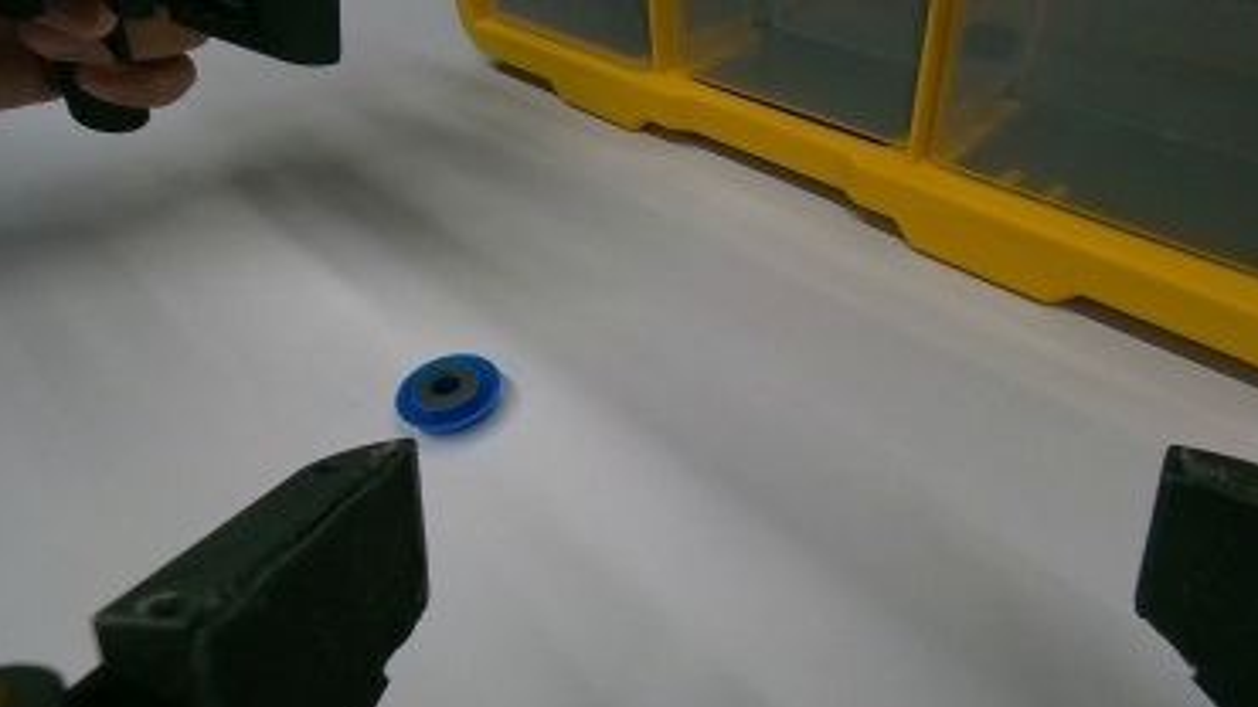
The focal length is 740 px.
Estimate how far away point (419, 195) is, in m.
0.298
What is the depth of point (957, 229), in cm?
23.5
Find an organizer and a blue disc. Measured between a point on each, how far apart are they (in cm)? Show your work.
Organizer: at (1144, 158), depth ≈ 20.1 cm
Blue disc: at (450, 392), depth ≈ 21.5 cm
Offset across the image ≈ 20.4 cm
Depth offset = 21.5 − 20.1 = 1.4 cm
Straight-line distance = √(offset across the image² + depth offset²) = √(20.4² + 1.4²) = 20.4 cm
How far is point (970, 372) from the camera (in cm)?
21.0
